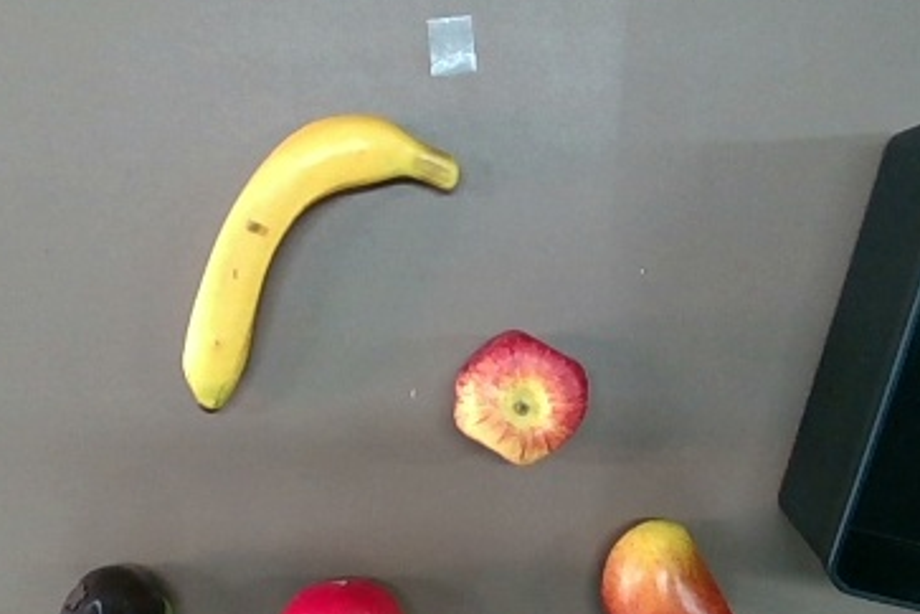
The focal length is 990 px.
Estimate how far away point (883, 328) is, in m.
0.472
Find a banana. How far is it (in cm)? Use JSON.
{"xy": [269, 237], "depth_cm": 51.2}
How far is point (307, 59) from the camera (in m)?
0.530
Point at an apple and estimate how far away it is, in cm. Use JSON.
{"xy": [520, 397], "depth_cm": 49.2}
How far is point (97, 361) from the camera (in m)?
0.561
